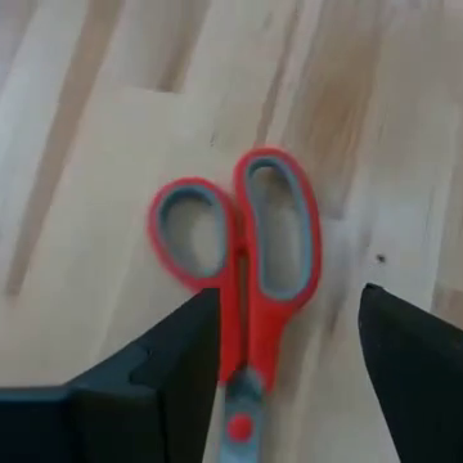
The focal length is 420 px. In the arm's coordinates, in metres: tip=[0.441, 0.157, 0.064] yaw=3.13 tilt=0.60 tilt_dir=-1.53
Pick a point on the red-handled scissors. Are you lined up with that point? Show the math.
Red-handled scissors: pixel (248, 346)
Spot straight below the gripper: (290, 319)
Error right in the image ≈ -0.017 m
Error up in the image ≈ -0.010 m
Image right, in the arm's axes = (cos(yaw), sin(yaw)) = (cos(3.13), sin(3.13)) = (-1.000, 0.012)
Image up, in the arm's axes = (-sin(yaw), cos(yaw)) = (-0.012, -1.000)
Move = error right × image right + error up × image up = -0.017 × (-1.000, 0.012) + (-0.010) × (-0.012, -1.000) = (0.017, 0.010) m
Target = tip + move = (0.441, 0.157) + (0.017, 0.010) = (0.458, 0.167) m
Length of the move = √(0.017² + 0.010²) = 0.01972 m
Lined up (within 0.02 m)? 0.01972 < 0.02, so yes
